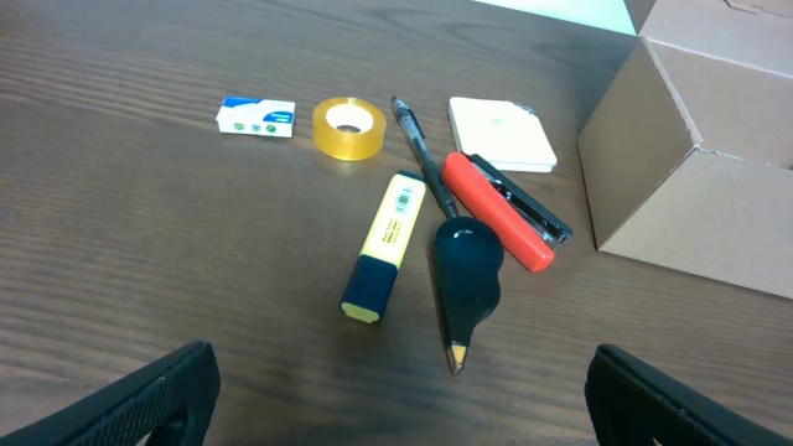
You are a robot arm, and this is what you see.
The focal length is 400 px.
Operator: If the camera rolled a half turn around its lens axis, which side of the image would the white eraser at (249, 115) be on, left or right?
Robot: right
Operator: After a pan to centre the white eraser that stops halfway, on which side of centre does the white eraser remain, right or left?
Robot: left
